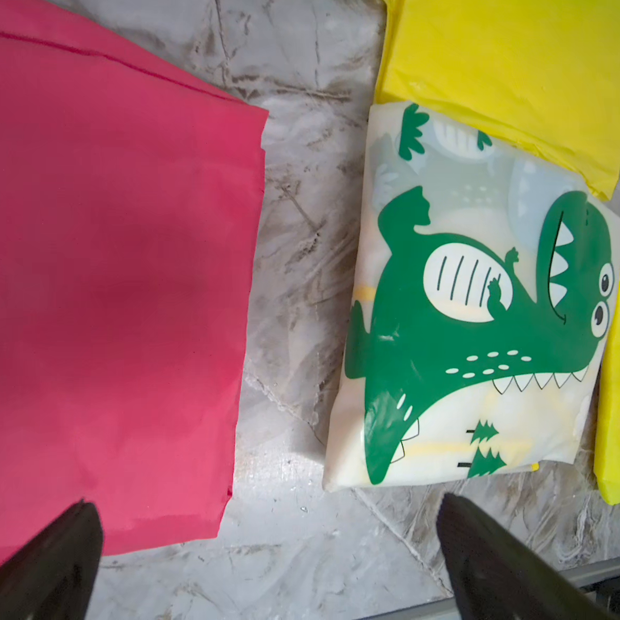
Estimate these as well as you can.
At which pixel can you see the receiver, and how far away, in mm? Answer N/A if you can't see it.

N/A

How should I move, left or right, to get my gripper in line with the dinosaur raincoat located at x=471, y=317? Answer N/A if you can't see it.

Right.

